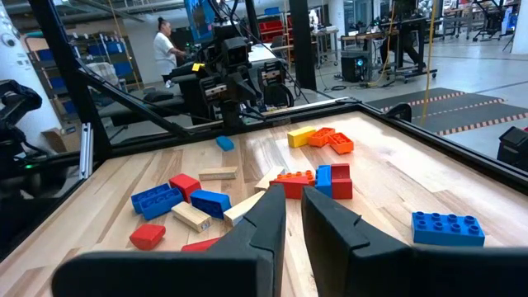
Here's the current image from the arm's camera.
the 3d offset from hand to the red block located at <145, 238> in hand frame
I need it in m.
left by 0.176 m / down by 0.178 m / forward by 0.194 m
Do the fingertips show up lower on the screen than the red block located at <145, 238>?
no
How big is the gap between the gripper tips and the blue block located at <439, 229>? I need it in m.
approx. 0.263 m
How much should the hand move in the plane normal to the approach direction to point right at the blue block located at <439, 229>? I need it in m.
right by 0.175 m / down by 0.129 m
